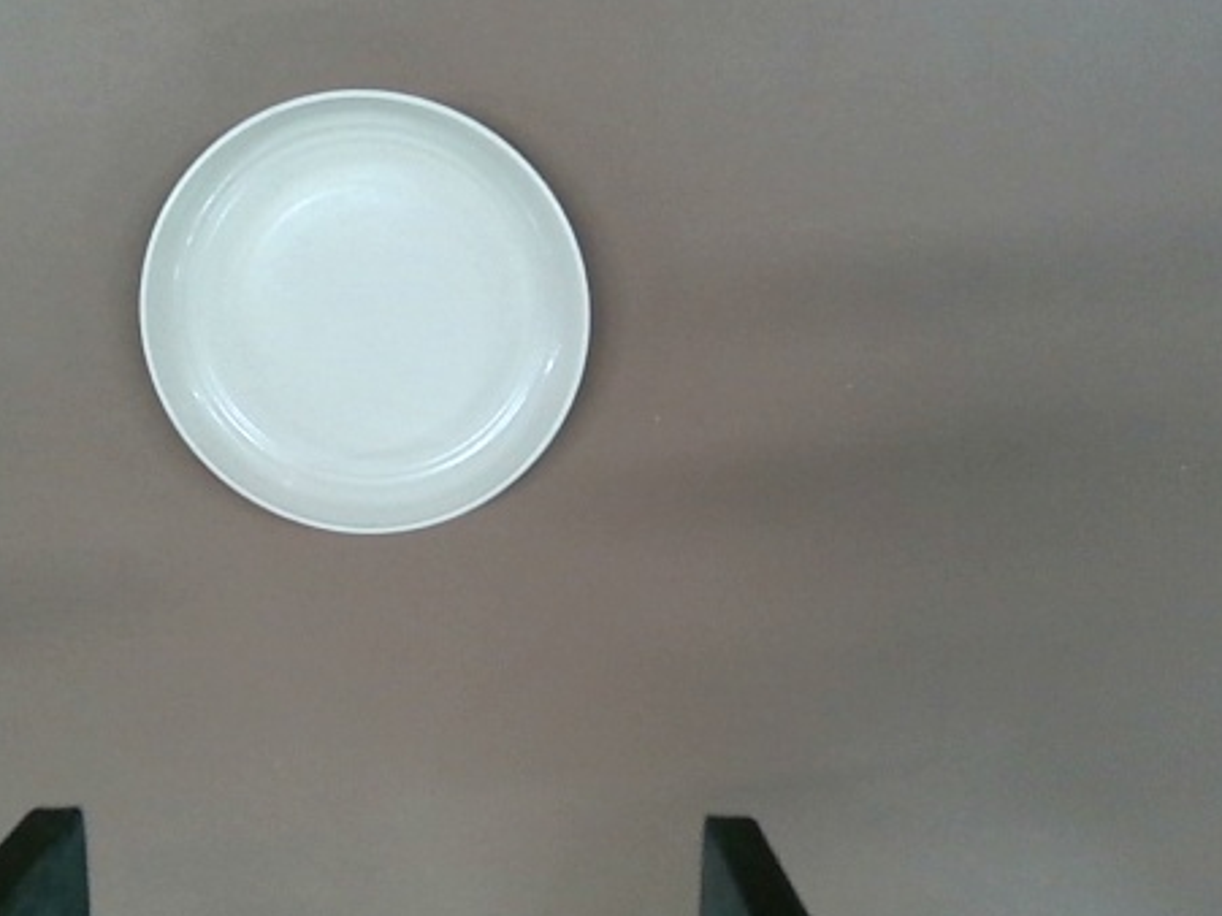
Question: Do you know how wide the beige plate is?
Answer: around 0.199 metres

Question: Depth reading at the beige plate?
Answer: around 0.482 metres

